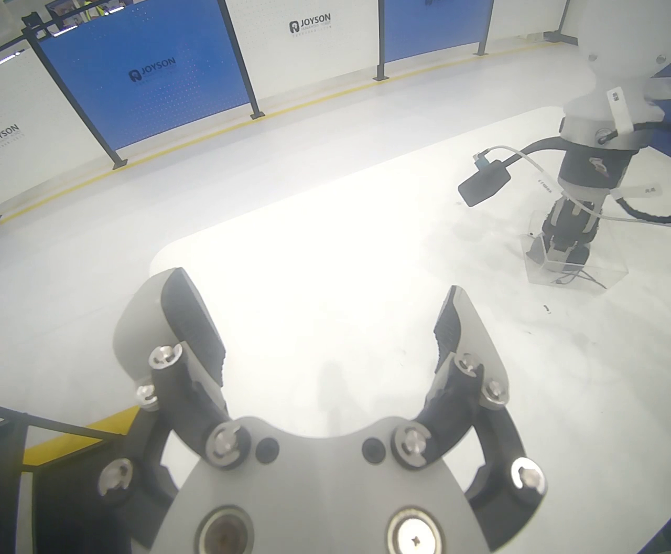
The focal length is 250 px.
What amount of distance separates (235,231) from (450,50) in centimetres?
371.1

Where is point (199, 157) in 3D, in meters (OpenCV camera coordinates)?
(-1.145, -1.075, 2.223)

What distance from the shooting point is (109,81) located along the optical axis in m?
1.929

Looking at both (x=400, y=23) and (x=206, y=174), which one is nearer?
(x=206, y=174)

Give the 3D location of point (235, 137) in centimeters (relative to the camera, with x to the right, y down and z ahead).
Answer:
(-86.3, -132.5, 235.2)

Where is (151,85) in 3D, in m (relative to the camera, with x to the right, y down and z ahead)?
(-1.538, -1.675, 2.068)

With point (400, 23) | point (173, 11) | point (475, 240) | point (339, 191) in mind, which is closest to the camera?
point (475, 240)

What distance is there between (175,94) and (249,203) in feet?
4.967

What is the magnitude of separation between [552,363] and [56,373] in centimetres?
189.6

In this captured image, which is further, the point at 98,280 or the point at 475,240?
the point at 98,280

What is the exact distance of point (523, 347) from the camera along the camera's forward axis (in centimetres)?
27.0

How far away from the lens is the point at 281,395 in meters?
0.275

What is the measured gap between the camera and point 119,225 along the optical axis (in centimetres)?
179.7

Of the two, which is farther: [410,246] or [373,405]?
[410,246]

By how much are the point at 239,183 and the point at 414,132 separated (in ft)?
4.643

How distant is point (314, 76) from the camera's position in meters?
2.486

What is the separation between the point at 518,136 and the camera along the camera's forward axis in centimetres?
51.7

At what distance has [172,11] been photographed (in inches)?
69.50

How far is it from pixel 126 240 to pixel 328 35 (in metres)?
2.530

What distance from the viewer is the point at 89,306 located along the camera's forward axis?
138.6 cm

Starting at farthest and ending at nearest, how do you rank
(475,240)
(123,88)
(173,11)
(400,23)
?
(400,23), (123,88), (173,11), (475,240)

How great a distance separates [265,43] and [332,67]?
0.695 metres

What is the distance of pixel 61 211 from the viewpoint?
208.2cm
